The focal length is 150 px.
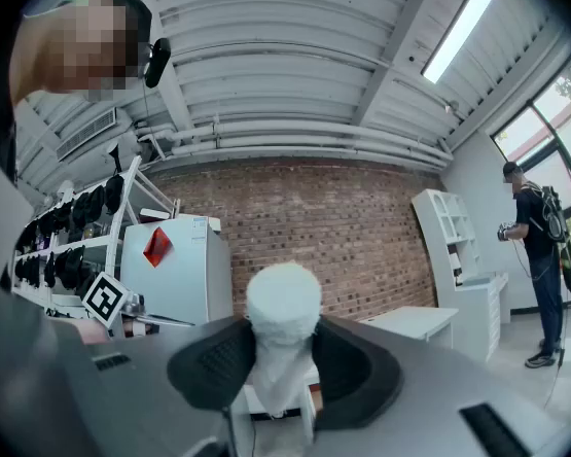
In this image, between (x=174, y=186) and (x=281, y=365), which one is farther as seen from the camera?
(x=174, y=186)

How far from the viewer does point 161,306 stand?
541 millimetres

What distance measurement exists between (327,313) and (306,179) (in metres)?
1.311

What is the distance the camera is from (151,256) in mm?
602

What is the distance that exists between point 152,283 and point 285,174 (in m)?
1.459

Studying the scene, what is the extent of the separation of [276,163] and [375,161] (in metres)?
1.340

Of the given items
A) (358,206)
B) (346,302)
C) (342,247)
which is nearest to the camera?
(346,302)

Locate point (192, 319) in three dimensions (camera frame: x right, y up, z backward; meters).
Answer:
(-0.401, -0.386, -0.545)

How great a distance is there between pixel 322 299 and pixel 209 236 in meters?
1.000

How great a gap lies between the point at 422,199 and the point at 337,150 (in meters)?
1.141

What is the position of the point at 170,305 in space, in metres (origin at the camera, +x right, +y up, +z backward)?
(-0.516, -0.334, -0.550)

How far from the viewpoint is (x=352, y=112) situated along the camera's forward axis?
1568 millimetres

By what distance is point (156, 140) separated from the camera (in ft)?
4.103

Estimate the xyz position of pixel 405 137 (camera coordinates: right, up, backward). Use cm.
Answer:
(180.4, 140.9, -182.4)

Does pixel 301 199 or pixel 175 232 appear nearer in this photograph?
pixel 175 232

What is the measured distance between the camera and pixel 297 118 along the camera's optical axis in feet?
5.322

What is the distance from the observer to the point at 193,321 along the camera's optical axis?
1.782 feet

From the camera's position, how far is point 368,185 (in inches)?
65.98

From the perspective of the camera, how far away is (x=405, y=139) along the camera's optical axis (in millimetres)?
1459

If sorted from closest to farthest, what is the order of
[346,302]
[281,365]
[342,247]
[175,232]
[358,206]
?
1. [281,365]
2. [175,232]
3. [346,302]
4. [342,247]
5. [358,206]

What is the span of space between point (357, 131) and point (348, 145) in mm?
248

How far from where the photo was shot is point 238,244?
1294 mm

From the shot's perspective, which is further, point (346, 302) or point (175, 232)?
point (346, 302)
